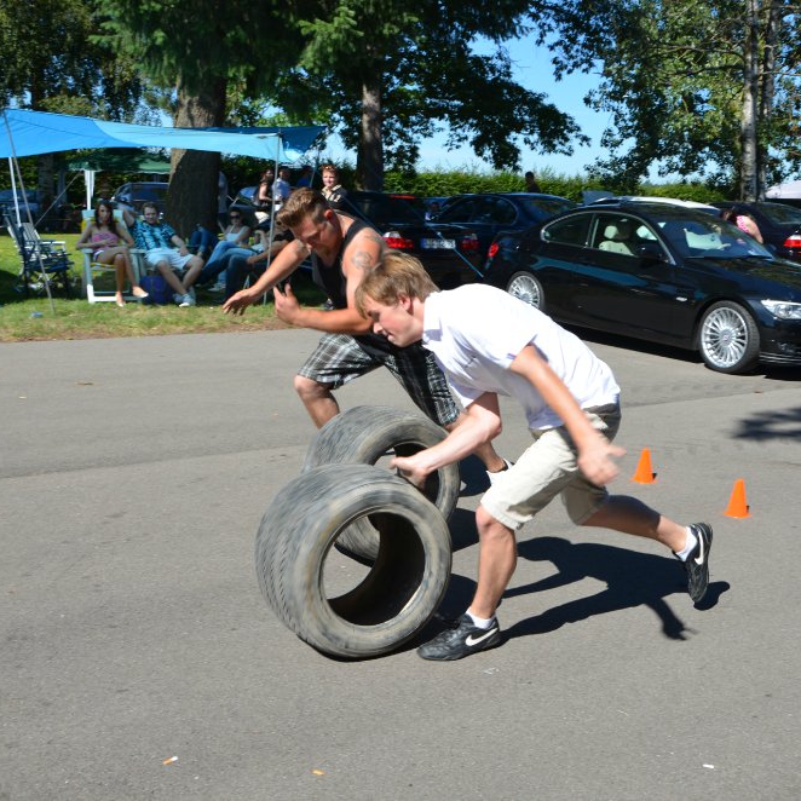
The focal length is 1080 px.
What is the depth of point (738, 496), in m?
6.21
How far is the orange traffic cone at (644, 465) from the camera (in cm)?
685.5
